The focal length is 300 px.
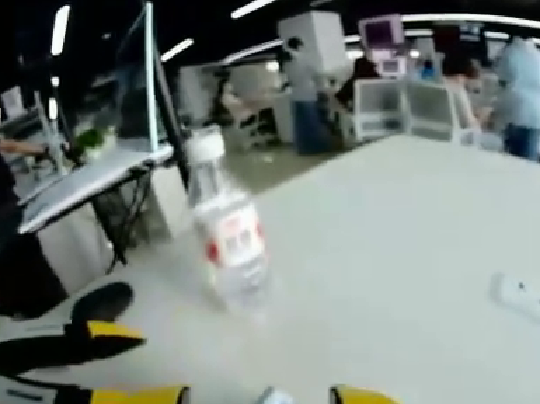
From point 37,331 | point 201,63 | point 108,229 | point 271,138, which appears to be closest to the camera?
point 37,331

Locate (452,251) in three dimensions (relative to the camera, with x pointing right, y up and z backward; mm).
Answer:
(224, -51, -311)

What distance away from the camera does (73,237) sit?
138.4 centimetres

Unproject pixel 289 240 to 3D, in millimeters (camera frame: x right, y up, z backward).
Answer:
(27, -52, -402)

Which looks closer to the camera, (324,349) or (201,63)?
(324,349)

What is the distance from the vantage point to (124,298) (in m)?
0.319

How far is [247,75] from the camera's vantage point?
15.306 ft

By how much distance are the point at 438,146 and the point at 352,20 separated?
16.971ft

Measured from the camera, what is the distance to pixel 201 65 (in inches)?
193.11

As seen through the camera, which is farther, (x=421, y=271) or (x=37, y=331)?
(x=421, y=271)

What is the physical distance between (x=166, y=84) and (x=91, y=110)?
4.475m

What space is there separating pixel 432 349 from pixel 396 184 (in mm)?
367

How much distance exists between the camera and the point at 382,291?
0.913ft

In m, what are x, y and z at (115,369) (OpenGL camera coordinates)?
(-0.157, -0.164, -0.234)

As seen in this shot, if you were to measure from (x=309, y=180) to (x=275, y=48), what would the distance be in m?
5.227

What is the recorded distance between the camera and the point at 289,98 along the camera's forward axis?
3612 mm

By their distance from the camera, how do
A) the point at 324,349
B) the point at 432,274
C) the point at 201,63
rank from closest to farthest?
the point at 324,349 → the point at 432,274 → the point at 201,63

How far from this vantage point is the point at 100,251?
4.833 ft

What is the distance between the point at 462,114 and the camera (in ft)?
5.559

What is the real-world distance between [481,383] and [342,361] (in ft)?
0.403

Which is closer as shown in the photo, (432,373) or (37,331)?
(37,331)

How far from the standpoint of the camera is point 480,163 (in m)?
0.574

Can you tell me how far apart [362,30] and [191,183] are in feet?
11.291
